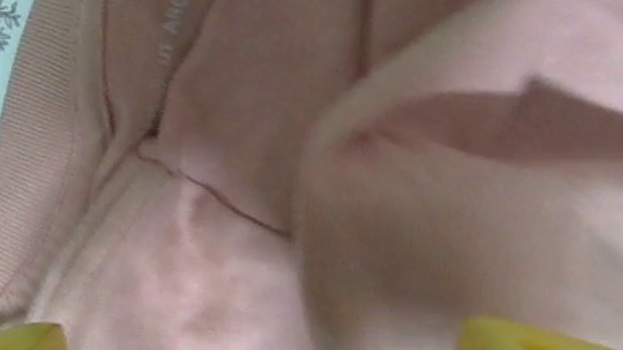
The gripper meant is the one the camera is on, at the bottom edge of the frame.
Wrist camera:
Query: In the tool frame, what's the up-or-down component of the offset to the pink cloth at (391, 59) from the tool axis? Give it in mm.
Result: Up 24 mm.
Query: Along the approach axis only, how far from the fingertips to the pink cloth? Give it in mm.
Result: Approximately 59 mm.
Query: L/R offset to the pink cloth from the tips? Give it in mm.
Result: Right 28 mm.
